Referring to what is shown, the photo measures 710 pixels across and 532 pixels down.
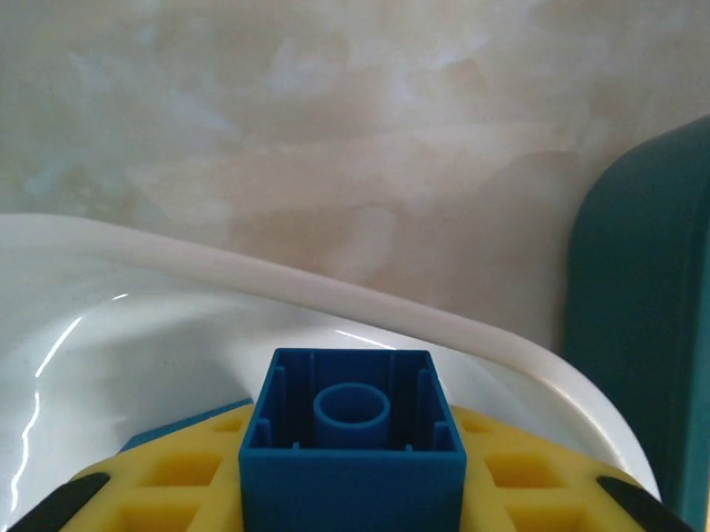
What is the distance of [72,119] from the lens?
12.7 cm

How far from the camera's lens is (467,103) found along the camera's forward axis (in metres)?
0.138

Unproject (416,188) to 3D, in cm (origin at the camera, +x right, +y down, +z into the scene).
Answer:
(2.2, -2.6, 13.8)

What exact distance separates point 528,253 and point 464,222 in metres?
0.024

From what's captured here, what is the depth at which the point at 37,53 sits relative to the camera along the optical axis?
0.126 meters

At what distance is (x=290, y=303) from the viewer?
0.238 feet

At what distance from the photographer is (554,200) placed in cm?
14.2

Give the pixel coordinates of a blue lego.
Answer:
(353,443)

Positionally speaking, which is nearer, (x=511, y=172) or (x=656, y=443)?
(x=656, y=443)

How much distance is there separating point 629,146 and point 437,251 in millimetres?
75

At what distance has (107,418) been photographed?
0.129 m

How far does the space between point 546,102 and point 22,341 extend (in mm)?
175

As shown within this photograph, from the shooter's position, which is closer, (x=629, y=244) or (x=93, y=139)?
(x=629, y=244)

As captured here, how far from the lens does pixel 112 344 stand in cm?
12.6

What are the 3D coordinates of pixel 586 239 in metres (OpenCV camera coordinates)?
(0.073, -0.009, 0.132)

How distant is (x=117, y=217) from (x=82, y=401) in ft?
0.182

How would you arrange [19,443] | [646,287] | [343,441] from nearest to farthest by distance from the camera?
[343,441], [646,287], [19,443]

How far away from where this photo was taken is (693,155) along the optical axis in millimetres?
91
